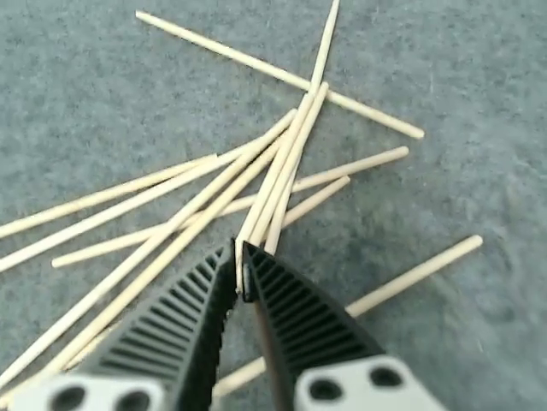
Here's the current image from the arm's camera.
(1) the camera and point column 452, row 116 less than 12 cm apart? Write 1 for yes and 0 for no.
Solution: 0
(2) Point column 402, row 372 from point column 452, row 116, distance? I need it in centimeters.
Solution: 15.3
(3) What's the range from the camera to point column 278, row 28? I need it in centimeters.
Solution: 21.5
